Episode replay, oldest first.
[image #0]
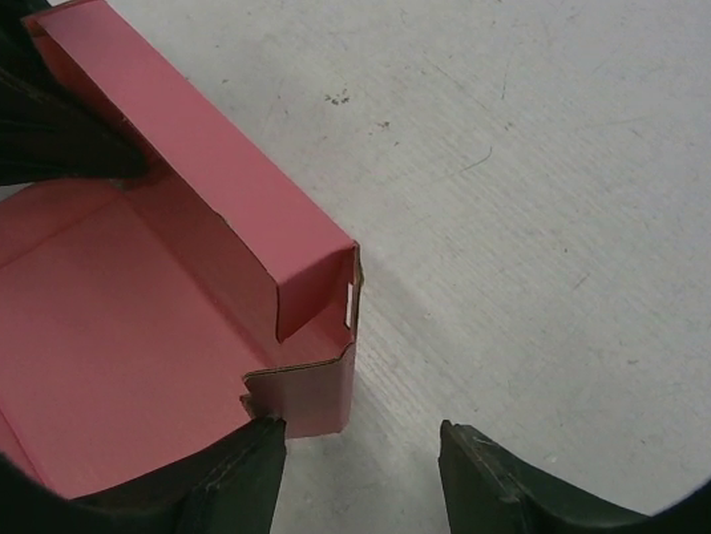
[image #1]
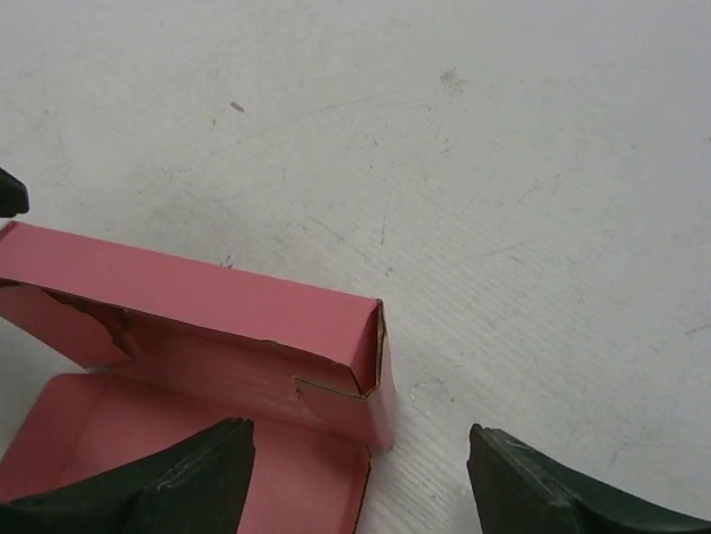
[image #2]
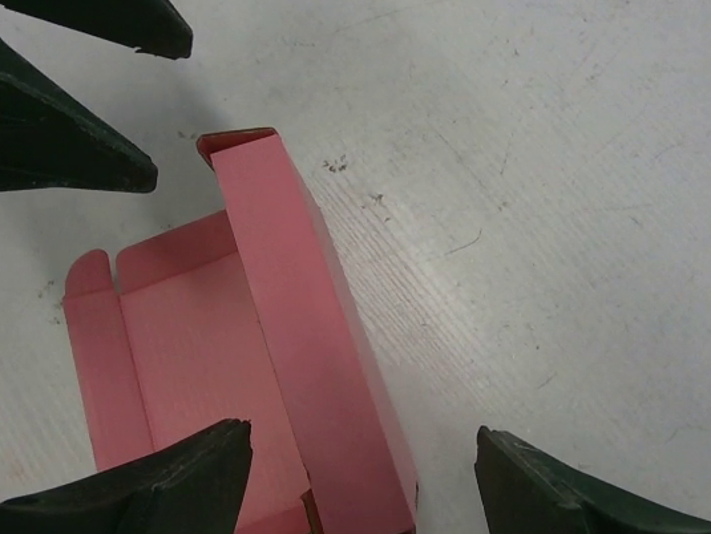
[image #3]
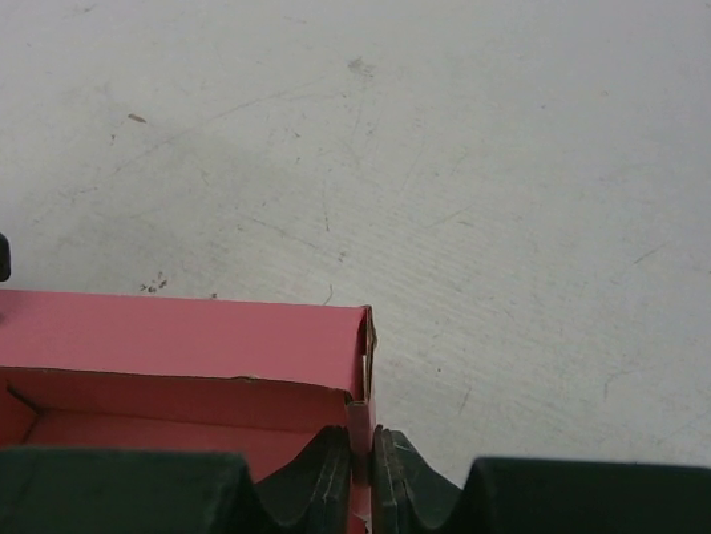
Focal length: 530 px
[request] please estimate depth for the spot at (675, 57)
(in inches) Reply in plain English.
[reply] I'd estimate 11.7 inches.
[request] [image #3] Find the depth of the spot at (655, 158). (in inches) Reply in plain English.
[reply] It's about 10.0 inches away.
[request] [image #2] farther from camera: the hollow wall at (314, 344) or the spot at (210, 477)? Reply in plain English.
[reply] The hollow wall at (314, 344), by depth.
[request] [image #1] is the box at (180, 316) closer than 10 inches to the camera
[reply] yes
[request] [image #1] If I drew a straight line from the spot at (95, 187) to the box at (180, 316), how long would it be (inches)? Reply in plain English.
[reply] roughly 7.1 inches
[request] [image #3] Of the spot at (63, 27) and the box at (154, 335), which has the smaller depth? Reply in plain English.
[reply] I'd say the box at (154, 335).
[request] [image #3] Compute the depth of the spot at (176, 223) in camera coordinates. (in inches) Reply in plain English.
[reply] 9.5 inches from the camera.
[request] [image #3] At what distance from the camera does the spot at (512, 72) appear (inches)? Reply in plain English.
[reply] 11.6 inches from the camera.
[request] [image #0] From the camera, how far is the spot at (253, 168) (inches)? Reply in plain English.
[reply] About 5.3 inches from the camera.
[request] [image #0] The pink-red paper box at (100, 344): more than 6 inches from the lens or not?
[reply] yes
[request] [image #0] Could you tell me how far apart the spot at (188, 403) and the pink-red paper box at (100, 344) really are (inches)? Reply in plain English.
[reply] 1.7 inches
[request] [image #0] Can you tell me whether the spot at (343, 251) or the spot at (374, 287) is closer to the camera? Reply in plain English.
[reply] That would be the spot at (343, 251).
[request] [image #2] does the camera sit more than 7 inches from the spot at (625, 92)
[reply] yes
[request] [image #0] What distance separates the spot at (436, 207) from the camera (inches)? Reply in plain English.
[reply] About 8.7 inches from the camera.
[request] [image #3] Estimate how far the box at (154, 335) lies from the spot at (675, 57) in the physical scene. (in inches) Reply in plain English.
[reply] roughly 12.8 inches
